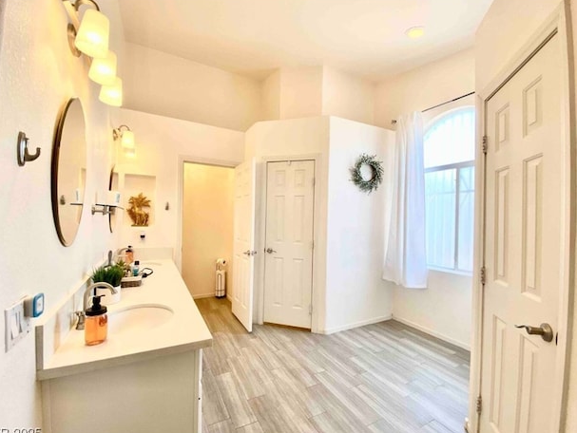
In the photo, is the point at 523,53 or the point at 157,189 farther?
the point at 157,189

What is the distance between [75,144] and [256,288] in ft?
7.94

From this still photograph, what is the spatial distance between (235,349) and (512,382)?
6.91 ft

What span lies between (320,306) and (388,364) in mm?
872

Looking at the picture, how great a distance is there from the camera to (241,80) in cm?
386

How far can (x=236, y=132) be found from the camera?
3.56 meters

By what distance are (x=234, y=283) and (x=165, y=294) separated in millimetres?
1833

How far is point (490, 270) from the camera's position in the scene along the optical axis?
141 cm

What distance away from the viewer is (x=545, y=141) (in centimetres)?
101

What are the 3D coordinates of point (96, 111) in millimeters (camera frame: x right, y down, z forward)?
(-1223, -669, 1647)

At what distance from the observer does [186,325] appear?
115 cm

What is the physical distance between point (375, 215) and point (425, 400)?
77.5 inches

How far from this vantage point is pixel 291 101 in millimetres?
3541

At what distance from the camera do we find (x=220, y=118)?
3734 mm

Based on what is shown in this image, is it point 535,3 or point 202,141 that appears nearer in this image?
point 535,3

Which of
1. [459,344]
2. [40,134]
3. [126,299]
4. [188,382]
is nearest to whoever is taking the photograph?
[40,134]

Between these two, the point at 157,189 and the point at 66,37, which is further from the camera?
the point at 157,189

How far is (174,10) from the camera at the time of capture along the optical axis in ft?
8.29

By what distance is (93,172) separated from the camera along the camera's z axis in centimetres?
161

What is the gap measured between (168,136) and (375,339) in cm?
335

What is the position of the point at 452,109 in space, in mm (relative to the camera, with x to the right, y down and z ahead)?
(1828, -1189, 2929)

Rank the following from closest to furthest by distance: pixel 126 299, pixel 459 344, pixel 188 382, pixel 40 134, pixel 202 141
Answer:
pixel 40 134, pixel 188 382, pixel 126 299, pixel 459 344, pixel 202 141

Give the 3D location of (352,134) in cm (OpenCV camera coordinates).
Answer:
(76, -99, 314)
